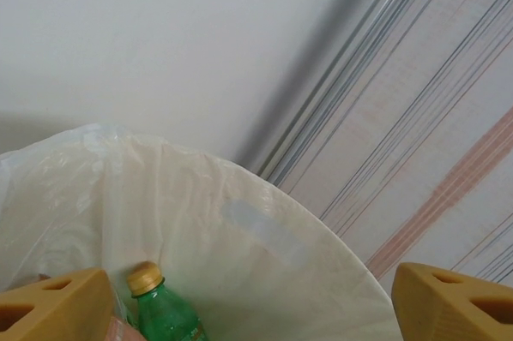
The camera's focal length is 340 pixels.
Prompt: Where in the image can you see the liner? Write none for anything that's not in the picture.
Response: x=258, y=237

